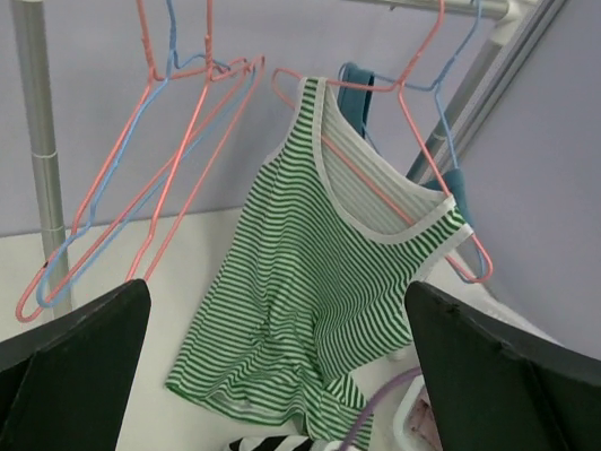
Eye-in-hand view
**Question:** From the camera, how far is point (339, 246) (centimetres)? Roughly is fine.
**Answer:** I'd say 62 cm.

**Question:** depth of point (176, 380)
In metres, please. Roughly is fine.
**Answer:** 0.62 m from the camera.

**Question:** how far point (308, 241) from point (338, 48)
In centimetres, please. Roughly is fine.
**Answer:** Approximately 31 cm.

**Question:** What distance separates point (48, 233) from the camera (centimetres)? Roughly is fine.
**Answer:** The camera is 45 cm from point (48, 233).

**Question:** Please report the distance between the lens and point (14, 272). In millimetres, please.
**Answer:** Roughly 670 mm from the viewpoint.

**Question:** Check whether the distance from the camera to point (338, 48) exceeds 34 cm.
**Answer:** Yep

